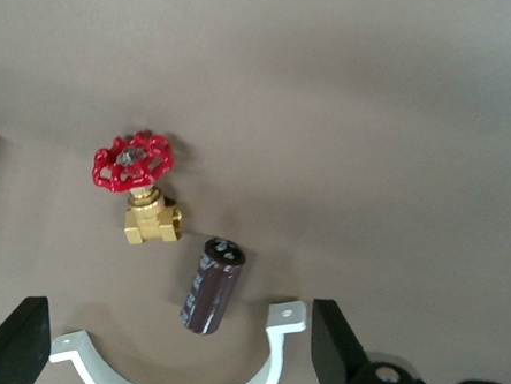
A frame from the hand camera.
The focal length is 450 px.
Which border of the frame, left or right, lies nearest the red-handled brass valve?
left
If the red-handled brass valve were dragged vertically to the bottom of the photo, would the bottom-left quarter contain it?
yes
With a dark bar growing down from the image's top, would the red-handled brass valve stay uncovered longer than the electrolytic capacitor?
no
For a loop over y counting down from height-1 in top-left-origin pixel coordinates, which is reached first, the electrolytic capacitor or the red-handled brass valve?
the electrolytic capacitor
